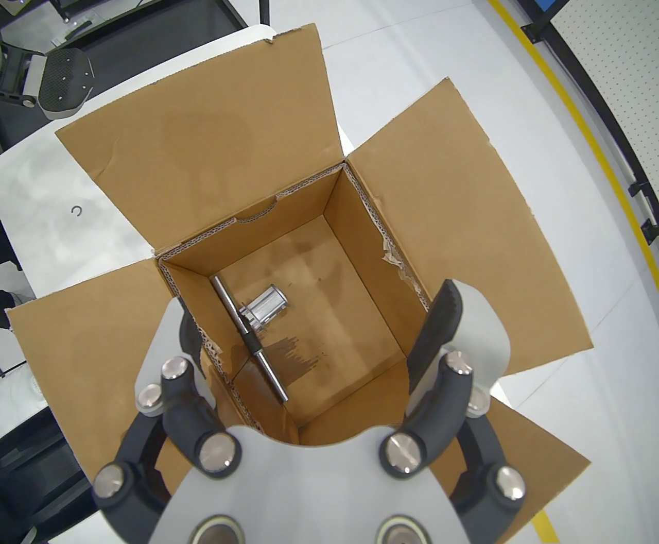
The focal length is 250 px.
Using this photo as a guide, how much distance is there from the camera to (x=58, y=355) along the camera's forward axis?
0.185 m

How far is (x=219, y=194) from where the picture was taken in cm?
23.8

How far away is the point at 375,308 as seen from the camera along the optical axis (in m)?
0.427

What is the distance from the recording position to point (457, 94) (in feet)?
0.738

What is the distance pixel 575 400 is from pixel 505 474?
1838mm

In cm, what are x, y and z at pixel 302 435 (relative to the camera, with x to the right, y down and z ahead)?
(-3.0, 23.9, 37.1)

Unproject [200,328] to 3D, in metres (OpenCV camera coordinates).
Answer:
(-0.123, 0.055, 0.251)

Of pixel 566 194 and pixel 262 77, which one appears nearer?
pixel 262 77

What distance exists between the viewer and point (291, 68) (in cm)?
20.3

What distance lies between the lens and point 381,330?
0.424 m

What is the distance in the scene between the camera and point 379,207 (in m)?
0.274

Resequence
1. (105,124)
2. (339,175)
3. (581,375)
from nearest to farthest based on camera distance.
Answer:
1. (105,124)
2. (339,175)
3. (581,375)

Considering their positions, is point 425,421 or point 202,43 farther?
point 202,43

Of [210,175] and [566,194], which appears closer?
[210,175]

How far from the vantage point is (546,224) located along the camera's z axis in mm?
1297

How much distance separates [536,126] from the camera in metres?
1.326

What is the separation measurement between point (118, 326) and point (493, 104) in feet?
6.060

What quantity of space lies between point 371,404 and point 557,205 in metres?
1.688

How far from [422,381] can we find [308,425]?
0.367 m

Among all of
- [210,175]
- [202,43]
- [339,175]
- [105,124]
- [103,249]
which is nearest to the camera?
[105,124]

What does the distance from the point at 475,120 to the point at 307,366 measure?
0.384 m

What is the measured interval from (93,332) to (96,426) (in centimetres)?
7.3

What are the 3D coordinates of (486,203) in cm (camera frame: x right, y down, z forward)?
(15.7, -6.8, 23.0)
